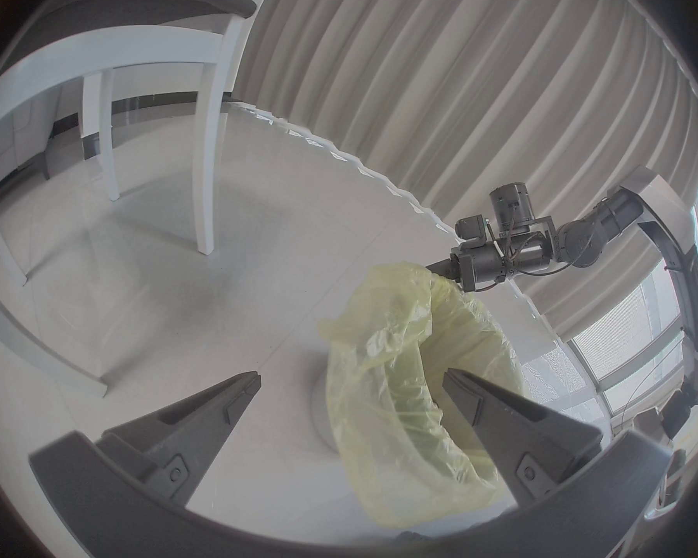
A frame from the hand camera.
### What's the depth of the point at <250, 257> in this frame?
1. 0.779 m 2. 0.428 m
2

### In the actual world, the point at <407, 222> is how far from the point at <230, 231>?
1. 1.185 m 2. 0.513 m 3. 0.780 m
3

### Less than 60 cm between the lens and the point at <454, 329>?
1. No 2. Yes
2

